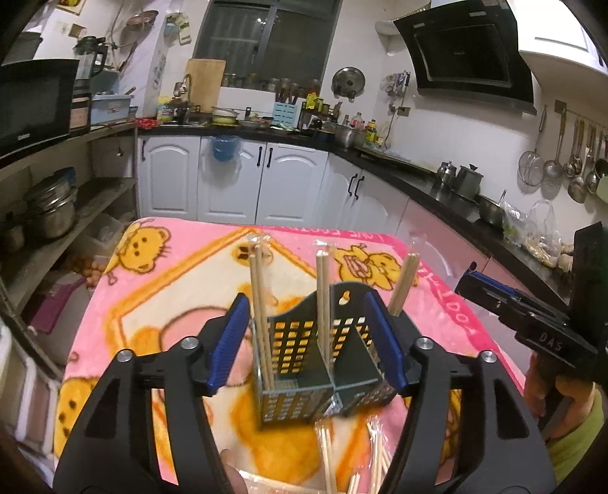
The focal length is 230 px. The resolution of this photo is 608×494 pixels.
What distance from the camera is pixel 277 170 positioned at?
1446 millimetres

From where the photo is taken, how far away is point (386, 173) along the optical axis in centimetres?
90.1

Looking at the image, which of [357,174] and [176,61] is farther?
[176,61]

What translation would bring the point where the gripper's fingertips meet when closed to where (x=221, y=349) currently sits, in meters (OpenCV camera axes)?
(-0.030, 0.006, -0.053)

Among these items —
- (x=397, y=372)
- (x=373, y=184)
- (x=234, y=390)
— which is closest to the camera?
(x=397, y=372)

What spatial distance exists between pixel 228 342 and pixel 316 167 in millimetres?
1516

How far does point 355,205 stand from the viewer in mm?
1166

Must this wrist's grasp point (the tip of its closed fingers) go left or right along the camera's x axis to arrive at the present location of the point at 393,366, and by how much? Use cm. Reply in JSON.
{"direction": "right", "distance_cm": 3.3}

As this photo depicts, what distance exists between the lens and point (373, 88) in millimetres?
1738

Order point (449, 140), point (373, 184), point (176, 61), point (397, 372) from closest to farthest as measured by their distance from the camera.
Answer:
point (397, 372)
point (373, 184)
point (449, 140)
point (176, 61)

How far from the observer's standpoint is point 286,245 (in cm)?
56.1

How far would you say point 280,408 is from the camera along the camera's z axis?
6.94 inches

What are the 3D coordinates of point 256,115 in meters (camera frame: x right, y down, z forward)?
(-0.367, -0.989, 1.616)

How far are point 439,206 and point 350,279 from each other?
396 millimetres

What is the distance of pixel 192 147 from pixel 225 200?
16.30 inches

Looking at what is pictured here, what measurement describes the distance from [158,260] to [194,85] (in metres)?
1.691

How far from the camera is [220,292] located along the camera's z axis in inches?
15.06

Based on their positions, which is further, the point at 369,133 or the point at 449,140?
the point at 369,133

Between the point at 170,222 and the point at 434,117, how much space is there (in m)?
1.608

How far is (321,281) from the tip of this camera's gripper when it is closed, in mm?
74

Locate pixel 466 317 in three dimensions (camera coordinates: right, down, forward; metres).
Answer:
(0.384, 0.178, 0.437)

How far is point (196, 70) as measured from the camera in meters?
1.335

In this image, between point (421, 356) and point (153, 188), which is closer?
point (421, 356)

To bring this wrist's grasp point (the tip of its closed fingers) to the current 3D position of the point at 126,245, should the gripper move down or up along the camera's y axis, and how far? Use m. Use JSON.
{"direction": "up", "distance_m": 0.028}

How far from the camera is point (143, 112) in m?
1.203

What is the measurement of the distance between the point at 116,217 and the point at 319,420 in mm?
1486

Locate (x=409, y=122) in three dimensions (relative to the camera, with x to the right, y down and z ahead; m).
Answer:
(0.790, -0.899, 1.467)
